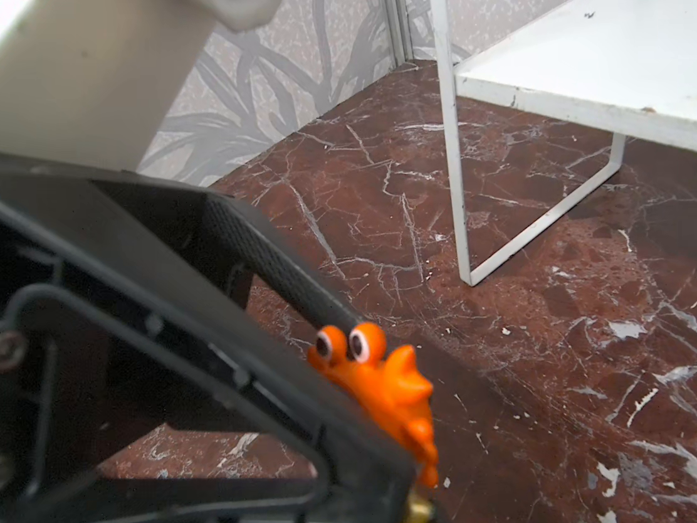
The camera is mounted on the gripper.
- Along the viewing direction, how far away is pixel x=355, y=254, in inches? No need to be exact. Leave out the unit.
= 17
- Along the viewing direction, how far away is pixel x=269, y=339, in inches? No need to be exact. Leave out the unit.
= 3
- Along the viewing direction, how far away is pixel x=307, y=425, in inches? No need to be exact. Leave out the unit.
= 3
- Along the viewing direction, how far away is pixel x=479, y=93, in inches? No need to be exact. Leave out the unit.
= 9
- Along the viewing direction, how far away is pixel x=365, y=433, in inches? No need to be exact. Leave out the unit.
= 3
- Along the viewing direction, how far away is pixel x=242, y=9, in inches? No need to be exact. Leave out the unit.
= 4
